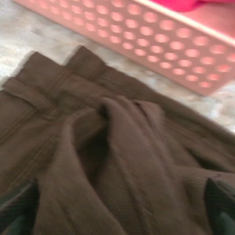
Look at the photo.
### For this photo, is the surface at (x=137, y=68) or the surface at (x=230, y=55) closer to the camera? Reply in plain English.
The surface at (x=230, y=55) is in front.

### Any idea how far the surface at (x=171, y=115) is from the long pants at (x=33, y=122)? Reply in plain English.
125 mm

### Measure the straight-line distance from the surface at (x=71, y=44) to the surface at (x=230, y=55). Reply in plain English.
It's about 164 mm.

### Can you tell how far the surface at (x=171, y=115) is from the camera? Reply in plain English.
Somewhere near 186 mm.

